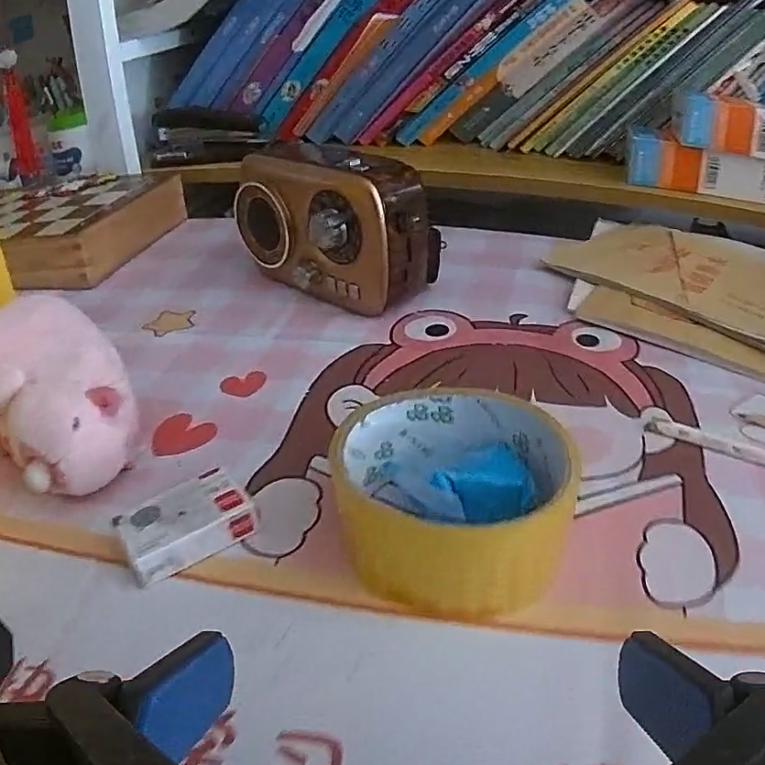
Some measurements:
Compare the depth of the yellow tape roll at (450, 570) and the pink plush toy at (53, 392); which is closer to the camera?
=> yellow tape roll
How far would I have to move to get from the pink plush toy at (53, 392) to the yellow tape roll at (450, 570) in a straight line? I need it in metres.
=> 0.184
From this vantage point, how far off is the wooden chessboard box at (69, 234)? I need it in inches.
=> 17.3
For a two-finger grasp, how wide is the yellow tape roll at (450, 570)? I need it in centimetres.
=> 8.2
